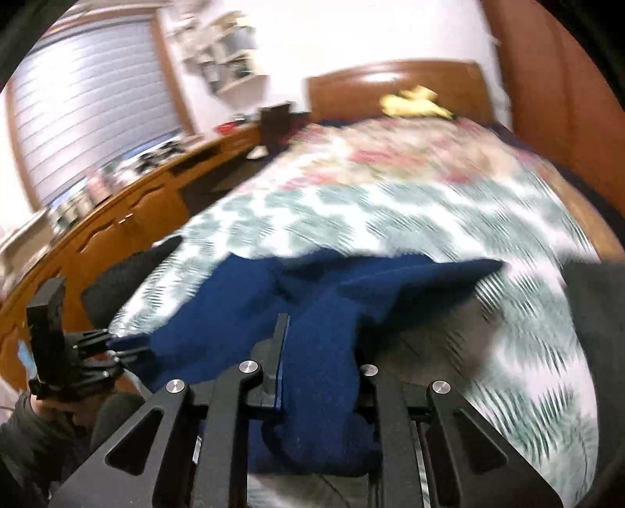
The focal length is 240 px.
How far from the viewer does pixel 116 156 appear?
125.5 centimetres

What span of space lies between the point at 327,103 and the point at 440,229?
175.7cm

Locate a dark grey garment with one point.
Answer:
(597, 304)

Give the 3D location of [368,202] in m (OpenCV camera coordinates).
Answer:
(0.165, -0.151, 0.612)

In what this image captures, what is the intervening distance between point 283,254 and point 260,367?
436 millimetres

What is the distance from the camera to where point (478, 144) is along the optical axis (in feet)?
2.620

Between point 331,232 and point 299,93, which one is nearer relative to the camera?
point 331,232

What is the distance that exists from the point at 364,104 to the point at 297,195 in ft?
4.453

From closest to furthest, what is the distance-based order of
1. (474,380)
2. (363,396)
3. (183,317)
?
(363,396) < (474,380) < (183,317)

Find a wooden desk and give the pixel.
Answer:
(128,222)

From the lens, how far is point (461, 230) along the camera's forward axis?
415 millimetres

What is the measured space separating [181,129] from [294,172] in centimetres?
147.5

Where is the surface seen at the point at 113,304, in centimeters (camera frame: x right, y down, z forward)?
(-50.0, 12.0, 47.0)

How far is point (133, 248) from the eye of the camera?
107.7cm

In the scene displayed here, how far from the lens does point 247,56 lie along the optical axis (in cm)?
149.8

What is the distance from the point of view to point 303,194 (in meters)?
0.770

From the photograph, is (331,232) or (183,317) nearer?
(183,317)

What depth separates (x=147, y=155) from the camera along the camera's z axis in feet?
4.157

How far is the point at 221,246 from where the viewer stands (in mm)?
617
